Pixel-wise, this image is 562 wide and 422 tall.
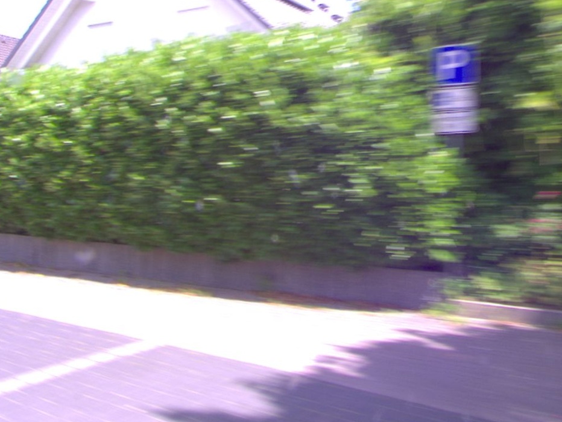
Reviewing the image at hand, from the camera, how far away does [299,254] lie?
6.91m

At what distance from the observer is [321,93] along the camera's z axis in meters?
6.39

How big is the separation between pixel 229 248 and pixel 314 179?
1.71 m

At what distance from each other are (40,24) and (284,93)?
45.9 ft

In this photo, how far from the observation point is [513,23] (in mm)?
5706

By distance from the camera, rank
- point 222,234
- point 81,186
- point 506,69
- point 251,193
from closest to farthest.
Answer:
point 506,69 → point 251,193 → point 222,234 → point 81,186

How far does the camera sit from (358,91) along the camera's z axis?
6.34 metres

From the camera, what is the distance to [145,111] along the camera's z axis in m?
7.90

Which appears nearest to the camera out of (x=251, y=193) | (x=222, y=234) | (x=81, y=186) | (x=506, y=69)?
(x=506, y=69)

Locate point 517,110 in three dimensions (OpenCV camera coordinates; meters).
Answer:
(2.46, -1.00, 5.85)

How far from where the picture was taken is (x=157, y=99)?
7675 mm

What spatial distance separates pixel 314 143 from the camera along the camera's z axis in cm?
655

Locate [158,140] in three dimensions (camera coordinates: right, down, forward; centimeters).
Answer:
(-153, -87, 786)

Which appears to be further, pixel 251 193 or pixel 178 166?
pixel 178 166

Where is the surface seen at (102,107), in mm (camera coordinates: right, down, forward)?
(-2336, -1344, 8370)

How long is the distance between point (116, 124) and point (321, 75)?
10.2ft

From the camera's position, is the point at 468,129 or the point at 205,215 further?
the point at 205,215

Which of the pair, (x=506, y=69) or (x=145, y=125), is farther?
(x=145, y=125)

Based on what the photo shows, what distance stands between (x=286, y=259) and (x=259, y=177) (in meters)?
1.01

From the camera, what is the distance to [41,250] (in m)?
10.5

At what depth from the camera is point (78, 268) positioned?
996cm

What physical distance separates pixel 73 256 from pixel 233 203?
12.7ft

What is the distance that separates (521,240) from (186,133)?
4083 mm
